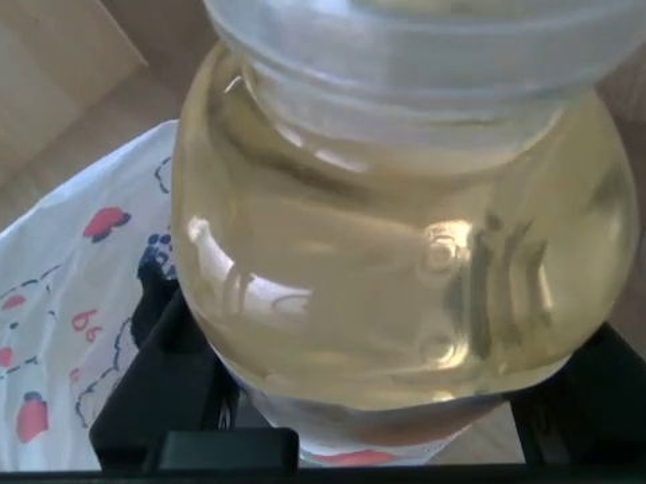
### In this image, is the spot at pixel column 58, row 344 over 10 cm away from the camera?
A) Yes B) No
A

### What's the as-the-crow-flies distance from the spot at pixel column 39, row 358 to the spot at pixel column 80, row 229?
A) 4.5 cm B) 8.9 cm
B

### Can you measure the spot at pixel column 125, row 285 to the spot at pixel column 116, row 312?
A) 1.9 cm B) 5.6 cm C) 3.2 cm
A

### What's the spatial distance between the spot at pixel column 84, row 97 and the spot at pixel column 179, row 81?
A) 7.9 cm B) 11.6 cm
B

### depth of the spot at pixel column 125, row 285
A) 29.6 cm B) 43.8 cm
A

### Range to the spot at pixel column 179, row 81?
A) 25.5 cm B) 17.5 cm C) 37.1 cm D) 54.0 cm
D

### In this picture, how far from the camera is the spot at pixel column 80, row 229?
A) 6.2 cm B) 12.2 cm C) 24.2 cm D) 47.8 cm
C

